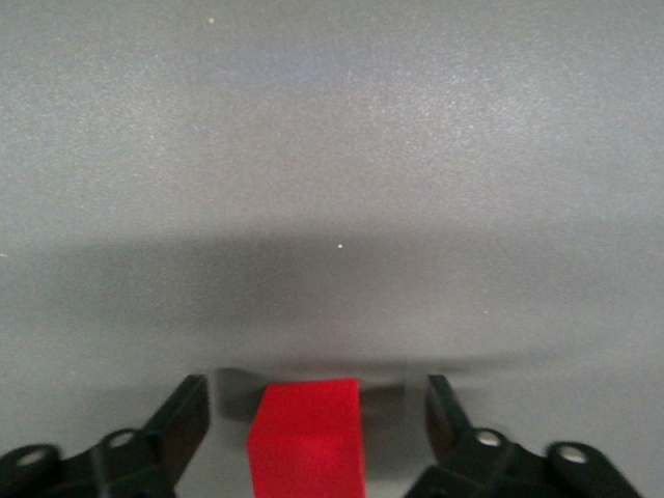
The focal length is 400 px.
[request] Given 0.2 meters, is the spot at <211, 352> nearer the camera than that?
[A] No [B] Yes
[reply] [B] Yes
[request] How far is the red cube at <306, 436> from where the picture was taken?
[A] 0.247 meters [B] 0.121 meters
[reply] [B] 0.121 meters
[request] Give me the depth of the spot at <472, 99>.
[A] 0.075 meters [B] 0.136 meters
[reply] [B] 0.136 meters
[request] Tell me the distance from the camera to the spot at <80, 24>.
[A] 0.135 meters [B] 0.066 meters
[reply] [A] 0.135 meters
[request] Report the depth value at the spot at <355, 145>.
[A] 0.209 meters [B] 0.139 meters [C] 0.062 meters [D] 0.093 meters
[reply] [B] 0.139 meters
